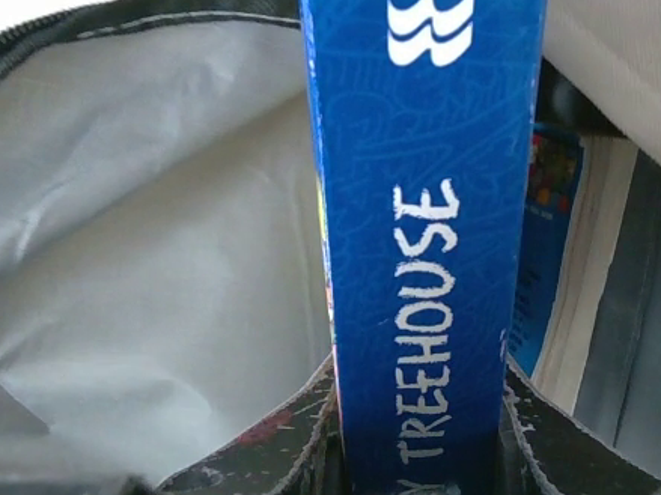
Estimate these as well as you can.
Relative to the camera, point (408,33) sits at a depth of 6.4 cm.
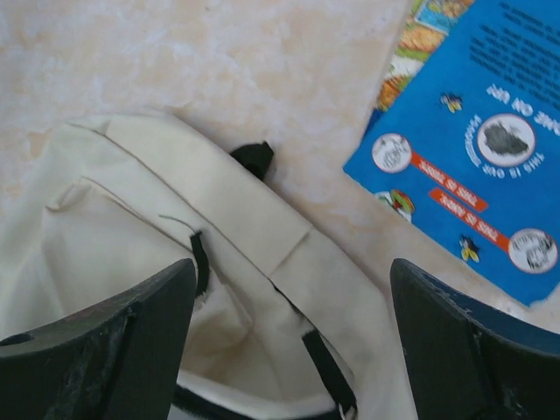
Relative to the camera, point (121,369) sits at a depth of 8.8 cm.
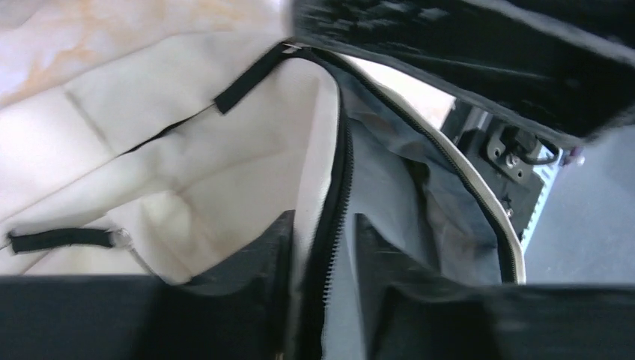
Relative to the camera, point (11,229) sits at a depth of 16.0 cm.
